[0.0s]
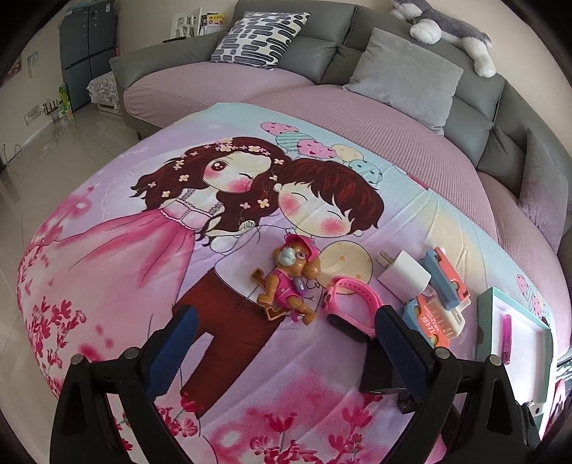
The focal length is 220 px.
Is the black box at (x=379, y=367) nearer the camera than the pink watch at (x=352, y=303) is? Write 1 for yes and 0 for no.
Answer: 1
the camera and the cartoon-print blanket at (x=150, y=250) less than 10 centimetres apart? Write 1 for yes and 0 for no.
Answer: 0
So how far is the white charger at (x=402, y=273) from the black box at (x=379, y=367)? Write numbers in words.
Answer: Nine centimetres
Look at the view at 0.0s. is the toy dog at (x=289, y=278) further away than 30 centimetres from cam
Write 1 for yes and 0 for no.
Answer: 0
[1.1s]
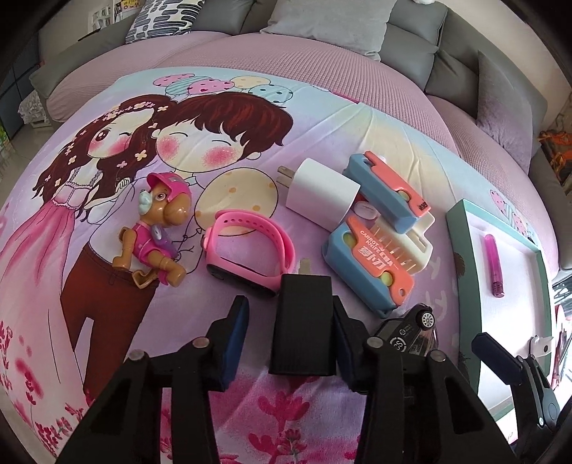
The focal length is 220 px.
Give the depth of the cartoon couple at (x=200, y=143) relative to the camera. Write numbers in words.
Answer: Eighteen centimetres
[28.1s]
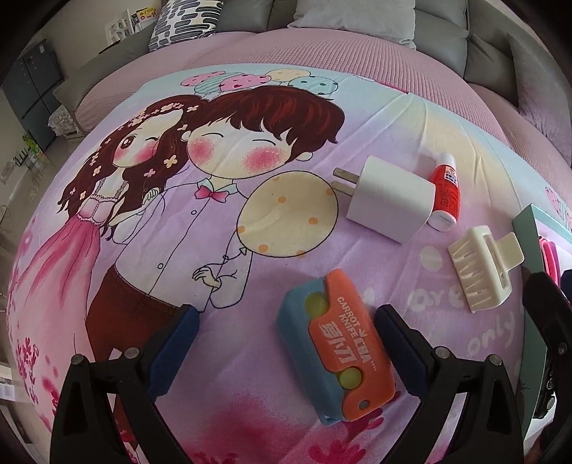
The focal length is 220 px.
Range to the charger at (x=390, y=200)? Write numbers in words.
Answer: Ten centimetres
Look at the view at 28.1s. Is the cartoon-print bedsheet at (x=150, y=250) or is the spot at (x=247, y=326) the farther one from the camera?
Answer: The cartoon-print bedsheet at (x=150, y=250)
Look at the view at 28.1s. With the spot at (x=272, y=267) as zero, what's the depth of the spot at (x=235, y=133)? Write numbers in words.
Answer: Four centimetres
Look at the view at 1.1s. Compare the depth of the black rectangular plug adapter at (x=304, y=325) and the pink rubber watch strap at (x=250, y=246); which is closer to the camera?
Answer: The black rectangular plug adapter
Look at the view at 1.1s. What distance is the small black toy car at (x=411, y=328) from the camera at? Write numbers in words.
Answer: Eleven centimetres
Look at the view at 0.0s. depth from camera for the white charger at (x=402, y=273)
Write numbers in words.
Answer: Nineteen centimetres
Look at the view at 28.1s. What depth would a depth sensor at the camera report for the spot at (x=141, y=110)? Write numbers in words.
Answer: Twenty centimetres
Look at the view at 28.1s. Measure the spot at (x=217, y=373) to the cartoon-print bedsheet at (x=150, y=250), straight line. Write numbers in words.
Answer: Nine centimetres
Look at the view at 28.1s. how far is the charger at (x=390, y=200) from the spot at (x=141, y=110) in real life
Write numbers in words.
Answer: Thirty-one centimetres
